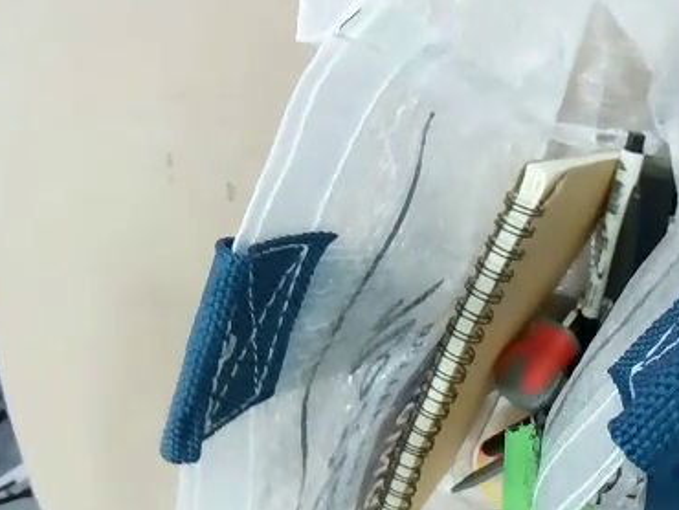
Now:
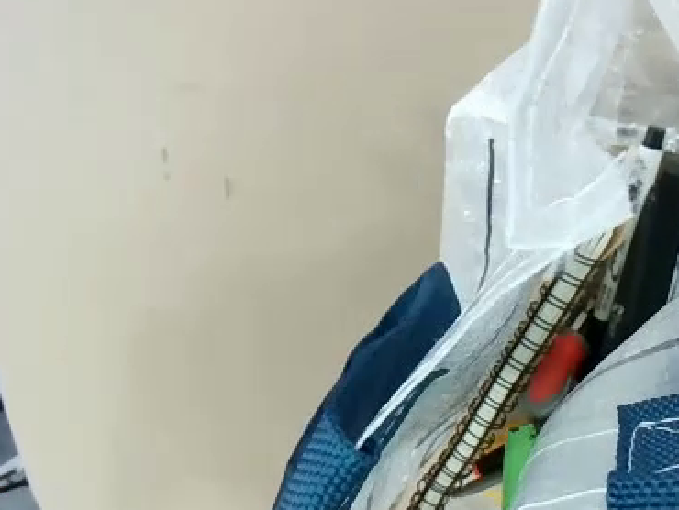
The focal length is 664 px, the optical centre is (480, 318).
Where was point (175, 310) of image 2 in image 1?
[179, 313]
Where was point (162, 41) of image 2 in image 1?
[168, 53]
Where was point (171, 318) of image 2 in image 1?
[175, 321]
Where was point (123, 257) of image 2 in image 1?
[129, 262]
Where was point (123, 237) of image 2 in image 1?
[129, 242]
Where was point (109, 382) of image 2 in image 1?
[113, 385]
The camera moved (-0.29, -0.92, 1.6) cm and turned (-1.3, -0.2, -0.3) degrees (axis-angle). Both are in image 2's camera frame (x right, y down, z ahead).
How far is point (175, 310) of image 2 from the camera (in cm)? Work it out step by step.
In image 1: (179, 313)
Lens distortion: too large to triangulate
Estimated depth ≈ 44.1 cm
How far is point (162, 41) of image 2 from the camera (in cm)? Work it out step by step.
In image 1: (168, 53)
Lens distortion: too large to triangulate
Estimated depth ≈ 36.7 cm
